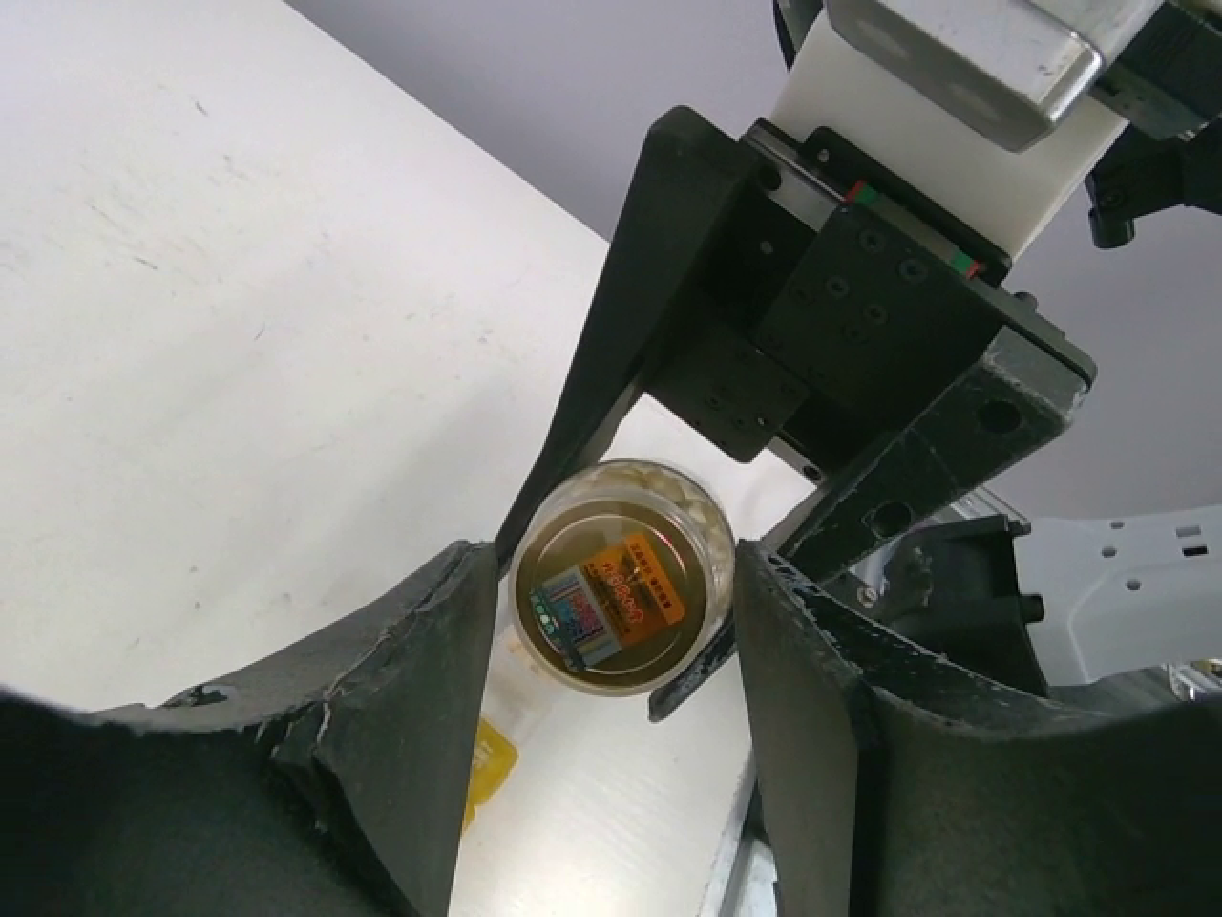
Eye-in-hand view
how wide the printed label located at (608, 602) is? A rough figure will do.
The width of the printed label located at (608, 602) is 2 cm.

